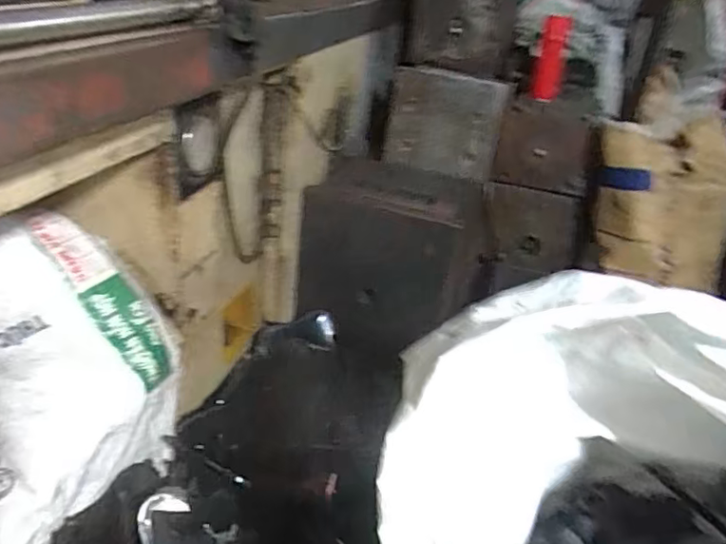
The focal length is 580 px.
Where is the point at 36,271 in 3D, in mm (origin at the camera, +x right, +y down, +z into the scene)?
(-507, -1, 898)

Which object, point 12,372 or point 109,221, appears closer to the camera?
point 12,372

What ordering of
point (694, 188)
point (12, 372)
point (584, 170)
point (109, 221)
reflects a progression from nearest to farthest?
1. point (12, 372)
2. point (109, 221)
3. point (694, 188)
4. point (584, 170)

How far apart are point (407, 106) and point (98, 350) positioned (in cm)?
88.8

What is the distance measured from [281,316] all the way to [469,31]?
3.333 ft

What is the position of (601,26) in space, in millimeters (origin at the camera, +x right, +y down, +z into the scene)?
(906, -935, 2200)

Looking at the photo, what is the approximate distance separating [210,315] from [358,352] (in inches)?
13.35

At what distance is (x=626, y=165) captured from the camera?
135.4cm

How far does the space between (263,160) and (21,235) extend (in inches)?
18.52

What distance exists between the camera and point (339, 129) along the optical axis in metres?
1.371

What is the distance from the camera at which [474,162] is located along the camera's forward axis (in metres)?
1.451

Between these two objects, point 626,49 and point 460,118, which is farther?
point 626,49

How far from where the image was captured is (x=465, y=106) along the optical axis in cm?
138.3

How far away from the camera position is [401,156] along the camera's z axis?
1.465 m

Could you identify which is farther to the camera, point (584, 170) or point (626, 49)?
point (626, 49)

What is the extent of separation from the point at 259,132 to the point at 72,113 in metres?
0.576

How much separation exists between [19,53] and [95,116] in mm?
85

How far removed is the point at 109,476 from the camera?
901 mm

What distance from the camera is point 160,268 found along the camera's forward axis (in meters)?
0.989

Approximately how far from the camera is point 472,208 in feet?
5.111

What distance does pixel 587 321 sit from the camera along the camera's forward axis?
46.2 cm

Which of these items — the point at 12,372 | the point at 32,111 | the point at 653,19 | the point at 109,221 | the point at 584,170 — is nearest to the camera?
the point at 32,111

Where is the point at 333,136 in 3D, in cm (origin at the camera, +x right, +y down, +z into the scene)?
(-7.0, -31.7, 135.4)
